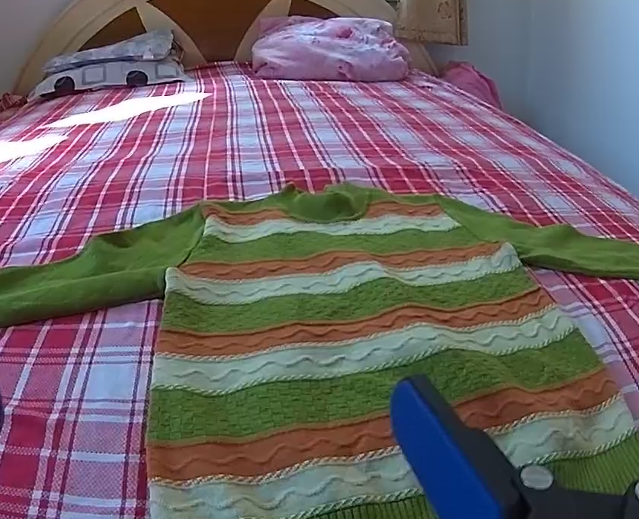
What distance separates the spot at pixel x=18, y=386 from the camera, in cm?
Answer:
The spot at pixel x=18, y=386 sits about 33.4 cm away.
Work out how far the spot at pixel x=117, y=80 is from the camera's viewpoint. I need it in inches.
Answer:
Maybe 59.2 in.
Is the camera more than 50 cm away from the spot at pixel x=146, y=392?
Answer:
no
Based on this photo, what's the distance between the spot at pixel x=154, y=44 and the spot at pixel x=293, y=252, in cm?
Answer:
Best guess: 141.7 cm.
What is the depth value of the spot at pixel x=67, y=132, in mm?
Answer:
Roughly 1029 mm from the viewpoint.
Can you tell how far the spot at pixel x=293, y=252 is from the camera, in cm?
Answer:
The spot at pixel x=293, y=252 sits about 54.5 cm away.
